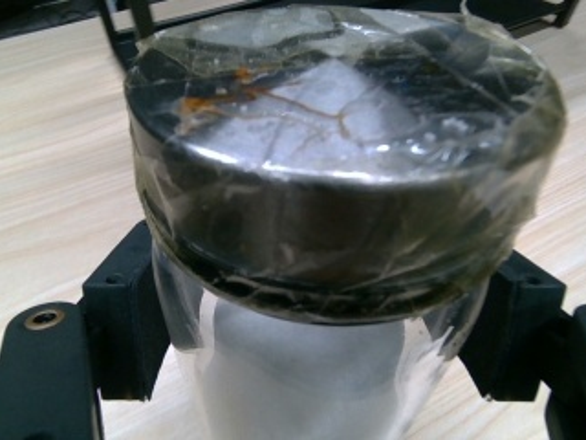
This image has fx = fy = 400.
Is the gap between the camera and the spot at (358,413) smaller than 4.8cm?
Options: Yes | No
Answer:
No
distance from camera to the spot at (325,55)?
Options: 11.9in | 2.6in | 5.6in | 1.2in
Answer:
2.6in
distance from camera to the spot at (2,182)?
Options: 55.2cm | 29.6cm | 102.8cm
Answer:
29.6cm
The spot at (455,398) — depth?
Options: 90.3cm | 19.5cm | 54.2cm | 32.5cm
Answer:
19.5cm
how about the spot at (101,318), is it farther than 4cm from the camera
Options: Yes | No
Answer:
Yes
